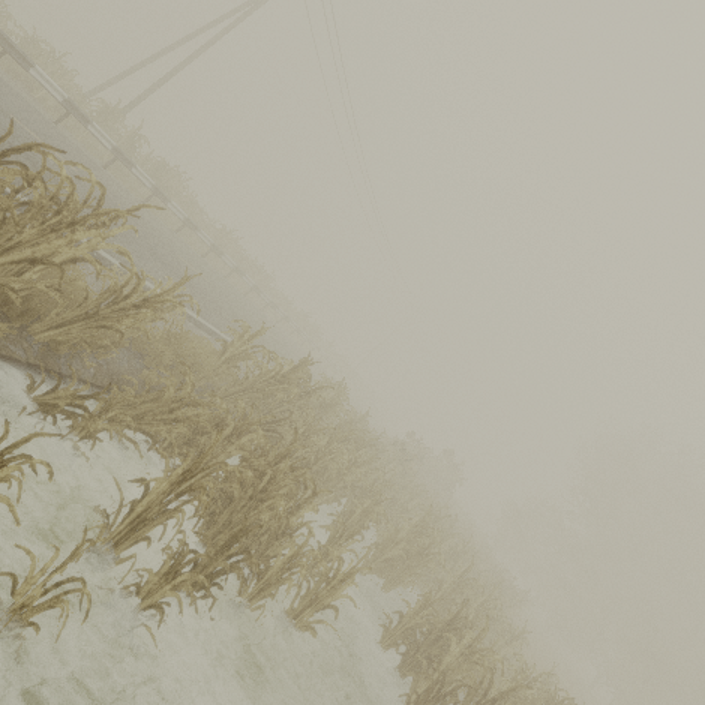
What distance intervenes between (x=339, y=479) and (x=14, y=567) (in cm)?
666

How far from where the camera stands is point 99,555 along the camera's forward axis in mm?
4596

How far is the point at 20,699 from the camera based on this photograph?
3598mm

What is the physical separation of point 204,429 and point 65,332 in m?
1.95

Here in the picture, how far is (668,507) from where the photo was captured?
109 ft

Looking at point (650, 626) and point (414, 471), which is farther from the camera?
point (650, 626)

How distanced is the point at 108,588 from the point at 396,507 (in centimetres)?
1052

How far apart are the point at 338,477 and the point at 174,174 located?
15256 mm

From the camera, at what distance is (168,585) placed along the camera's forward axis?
4309mm

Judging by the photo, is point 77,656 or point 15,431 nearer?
point 77,656

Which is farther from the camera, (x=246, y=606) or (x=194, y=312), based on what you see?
(x=194, y=312)

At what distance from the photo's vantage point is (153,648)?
15.9ft

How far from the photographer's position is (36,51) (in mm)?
14050

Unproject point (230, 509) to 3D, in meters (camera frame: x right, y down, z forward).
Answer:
(-1.45, 1.87, 5.86)

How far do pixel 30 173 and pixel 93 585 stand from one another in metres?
3.87

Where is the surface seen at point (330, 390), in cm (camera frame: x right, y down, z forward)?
(-60, 106, 1361)

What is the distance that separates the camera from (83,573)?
4.58 m

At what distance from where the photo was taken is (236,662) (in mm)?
5608

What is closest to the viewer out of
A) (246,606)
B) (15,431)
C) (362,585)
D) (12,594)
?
(12,594)

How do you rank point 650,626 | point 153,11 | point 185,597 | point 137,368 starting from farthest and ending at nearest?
1. point 153,11
2. point 650,626
3. point 137,368
4. point 185,597

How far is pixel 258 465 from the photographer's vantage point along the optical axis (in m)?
5.97
